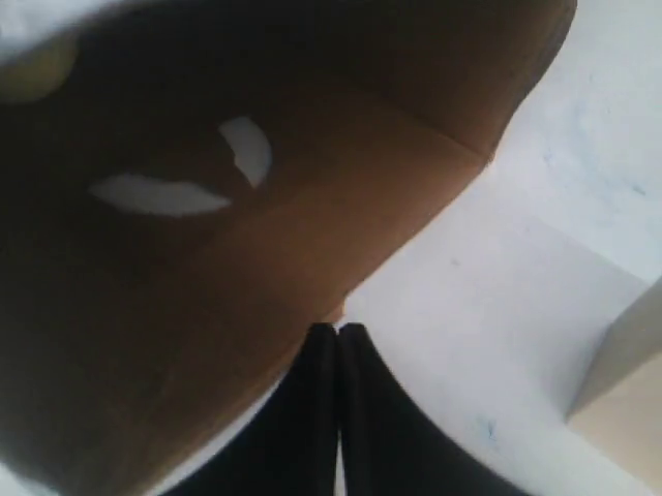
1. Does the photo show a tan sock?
no
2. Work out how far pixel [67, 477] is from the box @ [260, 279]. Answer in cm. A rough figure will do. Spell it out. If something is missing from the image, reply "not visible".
eight centimetres
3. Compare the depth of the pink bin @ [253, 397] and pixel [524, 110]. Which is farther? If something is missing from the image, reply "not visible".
not visible
